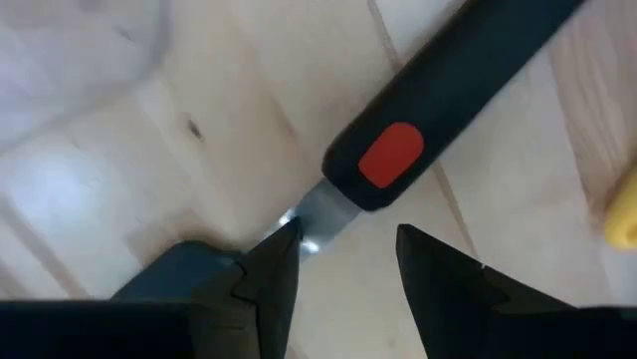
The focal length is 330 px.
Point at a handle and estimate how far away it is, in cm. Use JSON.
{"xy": [419, 114], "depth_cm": 8.9}
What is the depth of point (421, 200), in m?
0.12
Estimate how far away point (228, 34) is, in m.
0.11
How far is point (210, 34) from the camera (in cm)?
10.8
